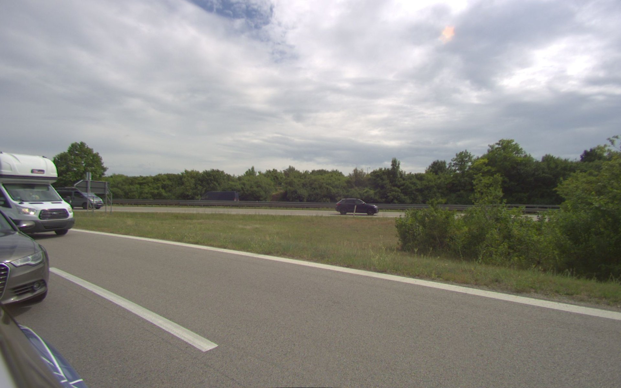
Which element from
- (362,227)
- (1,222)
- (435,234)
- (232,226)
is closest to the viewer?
(1,222)

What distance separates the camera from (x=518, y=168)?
181 feet

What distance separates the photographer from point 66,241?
37.1ft

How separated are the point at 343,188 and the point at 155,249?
176 ft

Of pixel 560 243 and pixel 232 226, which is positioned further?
pixel 232 226

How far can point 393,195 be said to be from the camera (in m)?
56.6

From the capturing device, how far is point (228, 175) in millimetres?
67346

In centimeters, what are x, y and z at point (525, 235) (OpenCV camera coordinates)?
(765, 143, 1125)

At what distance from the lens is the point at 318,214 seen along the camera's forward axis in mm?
31096

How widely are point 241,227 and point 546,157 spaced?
194 feet

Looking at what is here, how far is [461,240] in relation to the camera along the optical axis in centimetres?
1220

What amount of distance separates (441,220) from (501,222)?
3154 millimetres

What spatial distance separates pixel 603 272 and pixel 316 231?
45.0 ft

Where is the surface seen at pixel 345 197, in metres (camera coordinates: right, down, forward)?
(7.30, 0.72, 58.85)

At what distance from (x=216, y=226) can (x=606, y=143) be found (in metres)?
19.3

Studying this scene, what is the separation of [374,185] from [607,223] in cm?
5212

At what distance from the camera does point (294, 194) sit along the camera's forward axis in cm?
6032

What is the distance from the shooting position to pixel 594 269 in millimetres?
9262

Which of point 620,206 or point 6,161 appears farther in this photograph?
point 6,161

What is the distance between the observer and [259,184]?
6172 centimetres

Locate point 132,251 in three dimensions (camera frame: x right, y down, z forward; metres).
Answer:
(-4.74, 1.55, 8.81)

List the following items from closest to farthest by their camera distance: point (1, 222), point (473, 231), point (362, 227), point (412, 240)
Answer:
point (1, 222), point (473, 231), point (412, 240), point (362, 227)
